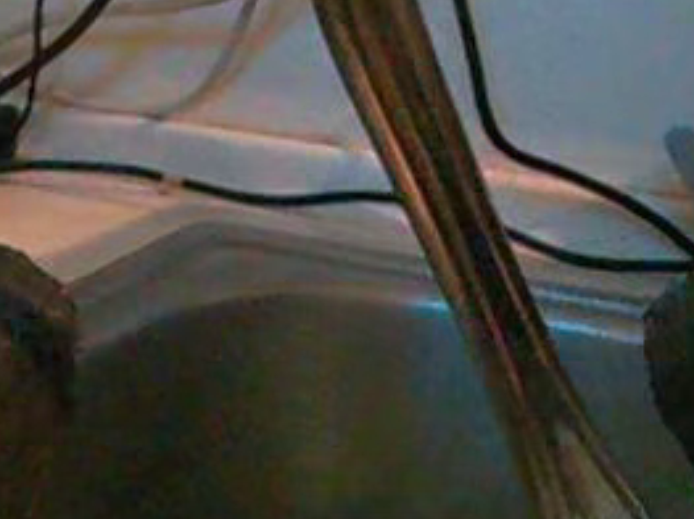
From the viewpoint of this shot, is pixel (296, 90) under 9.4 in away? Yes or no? no
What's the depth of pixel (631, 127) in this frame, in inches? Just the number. 19.5
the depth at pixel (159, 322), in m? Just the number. 0.407
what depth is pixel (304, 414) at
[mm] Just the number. 457
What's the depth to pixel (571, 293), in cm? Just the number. 46.5
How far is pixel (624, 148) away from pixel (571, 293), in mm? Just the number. 82
